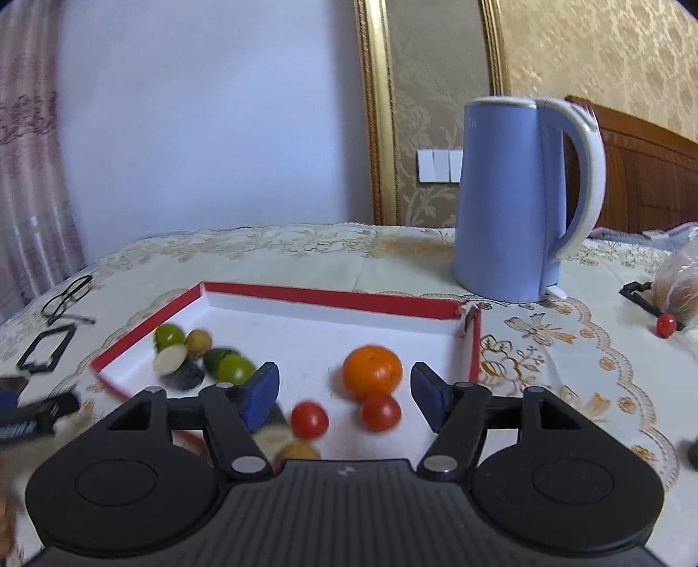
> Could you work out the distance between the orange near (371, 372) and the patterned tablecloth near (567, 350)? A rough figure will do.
My estimate is 8 inches.
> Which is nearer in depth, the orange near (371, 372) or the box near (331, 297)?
That would be the orange.
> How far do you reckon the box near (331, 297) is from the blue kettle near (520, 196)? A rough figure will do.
Approximately 9 inches.
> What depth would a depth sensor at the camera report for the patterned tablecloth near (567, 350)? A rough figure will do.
Its depth is about 10 inches.
